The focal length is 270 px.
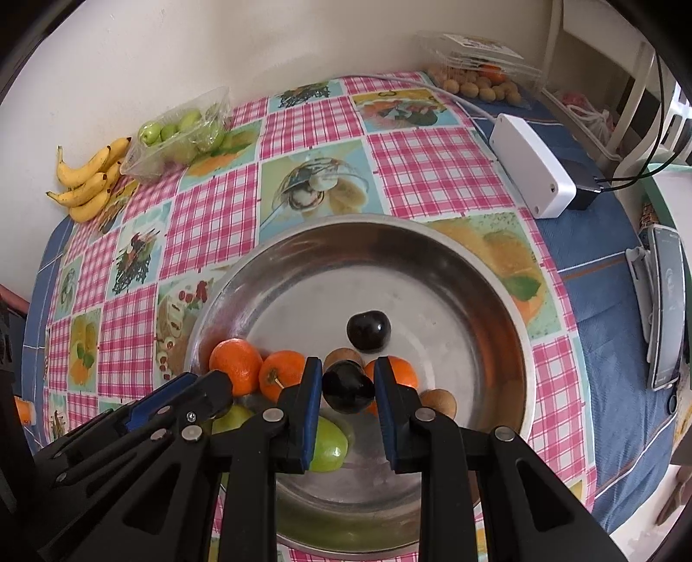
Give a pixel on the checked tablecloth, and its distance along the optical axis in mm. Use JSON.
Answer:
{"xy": [432, 164], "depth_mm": 231}

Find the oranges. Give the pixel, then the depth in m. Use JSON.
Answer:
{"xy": [235, 365], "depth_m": 0.157}

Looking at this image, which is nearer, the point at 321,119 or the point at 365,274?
the point at 365,274

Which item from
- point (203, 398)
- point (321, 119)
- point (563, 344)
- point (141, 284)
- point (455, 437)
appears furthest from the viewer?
point (321, 119)

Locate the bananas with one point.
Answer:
(91,184)

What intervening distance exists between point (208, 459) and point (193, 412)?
4.9cm

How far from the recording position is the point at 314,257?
0.650ft

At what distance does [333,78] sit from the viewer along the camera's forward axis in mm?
326

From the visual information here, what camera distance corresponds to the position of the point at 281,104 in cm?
31.9

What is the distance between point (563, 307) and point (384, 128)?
0.260 m

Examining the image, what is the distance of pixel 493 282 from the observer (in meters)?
0.150

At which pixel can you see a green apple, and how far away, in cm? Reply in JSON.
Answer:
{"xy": [330, 445], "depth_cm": 13.7}

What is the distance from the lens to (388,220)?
0.582ft

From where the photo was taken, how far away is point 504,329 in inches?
5.75

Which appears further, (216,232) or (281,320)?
(216,232)

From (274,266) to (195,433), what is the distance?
145 mm

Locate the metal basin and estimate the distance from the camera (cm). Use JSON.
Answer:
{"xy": [432, 259], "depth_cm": 17.6}

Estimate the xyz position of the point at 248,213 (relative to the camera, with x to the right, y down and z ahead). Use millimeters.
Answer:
(-97, -84, 244)

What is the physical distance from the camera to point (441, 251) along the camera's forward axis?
0.554 feet

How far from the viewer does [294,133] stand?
277 millimetres

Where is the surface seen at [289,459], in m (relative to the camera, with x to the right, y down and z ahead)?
(-0.016, 0.047, 0.065)

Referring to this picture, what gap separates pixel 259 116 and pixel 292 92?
0.072m
